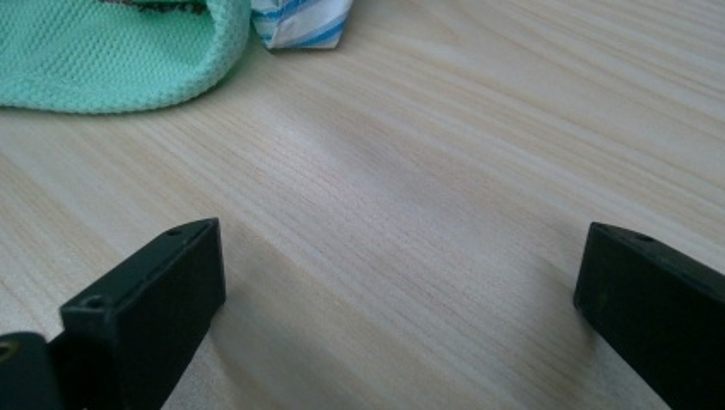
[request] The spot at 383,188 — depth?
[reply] 113 millimeters
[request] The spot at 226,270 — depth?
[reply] 102 millimeters
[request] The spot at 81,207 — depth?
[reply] 110 millimeters
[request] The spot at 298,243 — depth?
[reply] 105 millimeters
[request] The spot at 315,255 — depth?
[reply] 104 millimeters
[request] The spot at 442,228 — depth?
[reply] 108 millimeters
